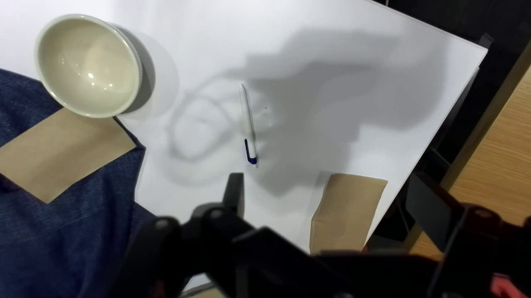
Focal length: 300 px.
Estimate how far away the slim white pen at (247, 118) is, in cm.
49.9
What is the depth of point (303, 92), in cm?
46.4
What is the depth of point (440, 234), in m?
0.13
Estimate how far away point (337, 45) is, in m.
0.43
